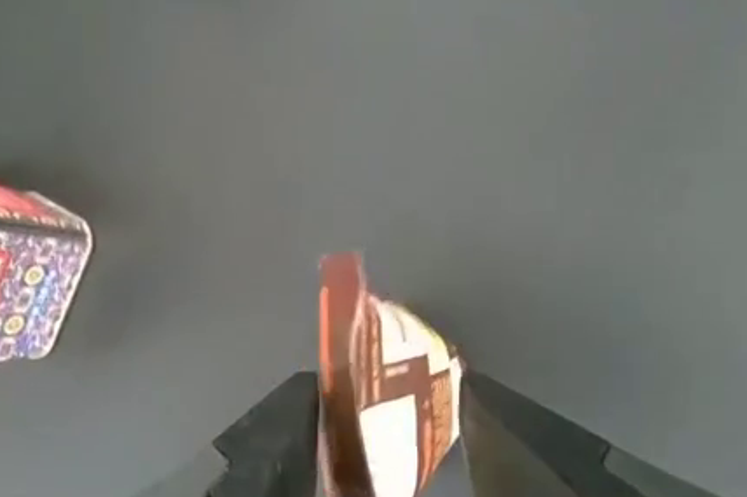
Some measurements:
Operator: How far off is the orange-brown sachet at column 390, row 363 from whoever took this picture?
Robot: 129 mm.
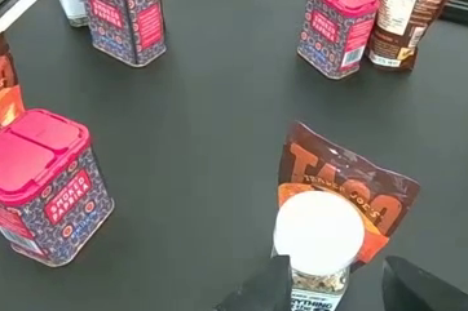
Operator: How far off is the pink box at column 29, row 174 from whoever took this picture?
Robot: 232 mm.
